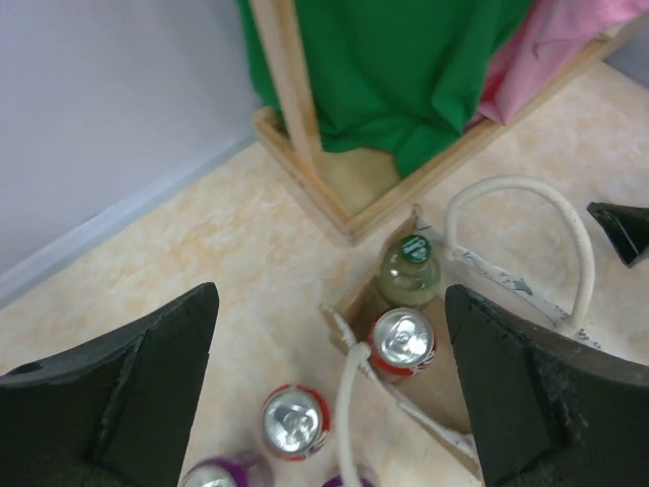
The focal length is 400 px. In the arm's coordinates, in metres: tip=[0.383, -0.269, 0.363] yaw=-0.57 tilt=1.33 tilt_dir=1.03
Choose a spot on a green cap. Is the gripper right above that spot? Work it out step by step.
Green cap: at (416, 248)
Where the gripper would land: (370, 392)
Offset right in the image ≈ 0.050 m
Offset up in the image ≈ 0.098 m
Image right, in the arm's axes = (cos(yaw), sin(yaw)) = (cos(-0.57), sin(-0.57)) = (0.842, -0.540)
Image up, in the arm's axes = (-sin(yaw), cos(yaw)) = (0.540, 0.842)
Move = offset right × image right + offset up × image up = 0.050 × (0.842, -0.540) + 0.098 × (0.540, 0.842) = (0.095, 0.056) m
New position = tip + move = (0.383, -0.269) + (0.095, 0.056) = (0.478, -0.213) m
Distance to move = √(0.095² + 0.056²) = 0.110 m
Lined up (within 0.02 m)? 0.110 ≥ 0.02, so no
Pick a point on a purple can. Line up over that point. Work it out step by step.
Purple can: at (244, 469)
Where the gripper would land: (370, 392)
Offset right in the image ≈ -0.111 m
Offset up in the image ≈ -0.073 m
Image right, in the arm's axes = (cos(yaw), sin(yaw)) = (cos(-0.57), sin(-0.57)) = (0.842, -0.540)
Image up, in the arm's axes = (-sin(yaw), cos(yaw)) = (0.540, 0.842)
Move = offset right × image right + offset up × image up = -0.111 × (0.842, -0.540) + (-0.073) × (0.540, 0.842) = (-0.133, -0.002) m
New position = tip + move = (0.383, -0.269) + (-0.133, -0.002) = (0.250, -0.271) m
Distance to move = √((-0.133)² + (-0.002)²) = 0.133 m
Lined up before the move (within 0.02 m)? 0.133 ≥ 0.02, so no
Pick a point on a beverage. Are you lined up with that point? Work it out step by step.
Beverage: at (296, 416)
Where the gripper would land: (370, 392)
Offset right in the image ≈ -0.060 m
Offset up in the image ≈ -0.031 m
Image right, in the arm's axes = (cos(yaw), sin(yaw)) = (cos(-0.57), sin(-0.57)) = (0.842, -0.540)
Image up, in the arm's axes = (-sin(yaw), cos(yaw)) = (0.540, 0.842)
Move = offset right × image right + offset up × image up = -0.060 × (0.842, -0.540) + (-0.031) × (0.540, 0.842) = (-0.067, 0.006) m
New position = tip + move = (0.383, -0.269) + (-0.067, 0.006) = (0.316, -0.263) m
Distance to move = √((-0.067)² + 0.006²) = 0.067 m
Lined up (within 0.02 m)? 0.067 ≥ 0.02, so no
